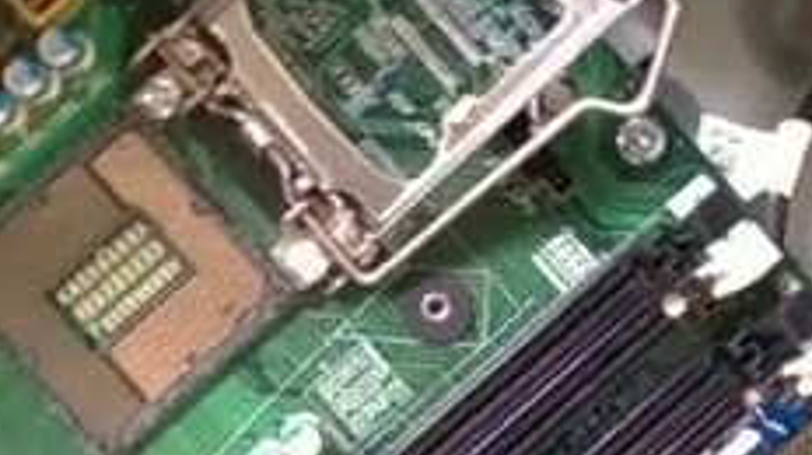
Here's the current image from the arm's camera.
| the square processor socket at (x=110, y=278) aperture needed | 3.9 centimetres. |
